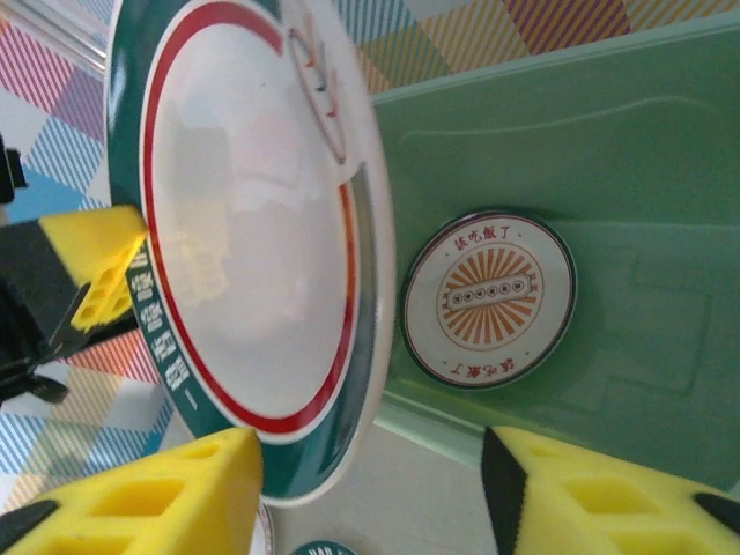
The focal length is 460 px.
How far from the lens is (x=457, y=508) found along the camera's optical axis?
1.355 ft

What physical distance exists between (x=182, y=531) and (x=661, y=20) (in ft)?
1.530

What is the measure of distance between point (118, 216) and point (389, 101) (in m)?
0.256

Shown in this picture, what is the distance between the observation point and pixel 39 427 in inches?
27.73

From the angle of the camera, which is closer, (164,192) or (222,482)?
(222,482)

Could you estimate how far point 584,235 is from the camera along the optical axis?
431 millimetres

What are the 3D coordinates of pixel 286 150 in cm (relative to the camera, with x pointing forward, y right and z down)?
(12.9, -2.2, -3.6)

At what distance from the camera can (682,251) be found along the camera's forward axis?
0.372 m

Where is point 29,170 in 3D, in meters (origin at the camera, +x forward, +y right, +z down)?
(0.664, -0.495, -0.160)

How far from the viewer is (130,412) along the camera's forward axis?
0.800 meters

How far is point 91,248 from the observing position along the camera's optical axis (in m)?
0.196

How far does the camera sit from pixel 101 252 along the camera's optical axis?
7.74 inches

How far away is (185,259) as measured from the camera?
196mm

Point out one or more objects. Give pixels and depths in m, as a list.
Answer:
- bin [646,172]: 0.340 m
- orange sunburst plate [487,298]: 0.448 m

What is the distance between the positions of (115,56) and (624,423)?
40.4cm

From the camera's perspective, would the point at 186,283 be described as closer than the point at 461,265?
Yes

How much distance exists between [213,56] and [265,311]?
85 millimetres

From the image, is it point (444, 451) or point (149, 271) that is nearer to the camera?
point (149, 271)
